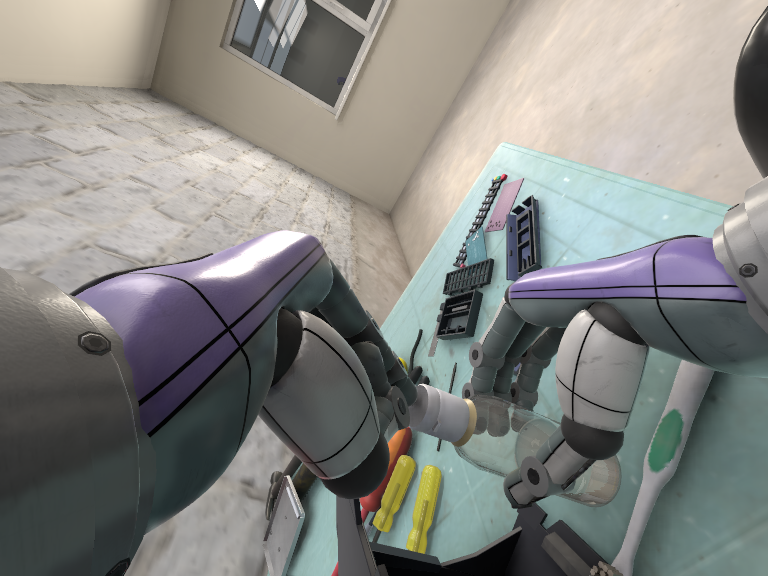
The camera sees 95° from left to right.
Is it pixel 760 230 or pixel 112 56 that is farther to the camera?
pixel 112 56

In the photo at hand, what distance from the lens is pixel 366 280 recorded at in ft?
7.184

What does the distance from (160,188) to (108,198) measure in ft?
1.078

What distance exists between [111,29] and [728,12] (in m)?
3.478

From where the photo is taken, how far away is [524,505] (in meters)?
0.173

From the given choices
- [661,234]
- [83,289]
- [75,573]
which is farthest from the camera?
[661,234]

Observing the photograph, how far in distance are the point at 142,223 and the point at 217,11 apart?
2725mm

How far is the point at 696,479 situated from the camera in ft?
0.564

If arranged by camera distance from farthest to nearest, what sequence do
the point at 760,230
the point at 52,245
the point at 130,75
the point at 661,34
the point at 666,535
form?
the point at 130,75 → the point at 661,34 → the point at 52,245 → the point at 666,535 → the point at 760,230

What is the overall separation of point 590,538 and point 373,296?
6.097 ft

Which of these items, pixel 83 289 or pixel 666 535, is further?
pixel 666 535

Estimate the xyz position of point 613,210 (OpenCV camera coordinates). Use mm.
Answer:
(184, -62, 283)

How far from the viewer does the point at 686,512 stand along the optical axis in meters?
0.170

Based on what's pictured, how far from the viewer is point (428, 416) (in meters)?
0.170

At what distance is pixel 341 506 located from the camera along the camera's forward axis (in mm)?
188

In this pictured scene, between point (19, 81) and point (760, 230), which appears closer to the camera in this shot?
point (760, 230)

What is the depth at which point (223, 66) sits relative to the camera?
3295 millimetres

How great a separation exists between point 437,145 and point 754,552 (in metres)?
3.652

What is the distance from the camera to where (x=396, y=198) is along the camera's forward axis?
4.024m

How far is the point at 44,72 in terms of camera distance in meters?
2.137

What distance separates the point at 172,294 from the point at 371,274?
88.54 inches

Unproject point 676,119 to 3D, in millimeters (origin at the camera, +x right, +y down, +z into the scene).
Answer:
(937, -540, 1131)

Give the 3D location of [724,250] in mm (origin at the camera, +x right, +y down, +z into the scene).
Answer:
(104, -11, 108)
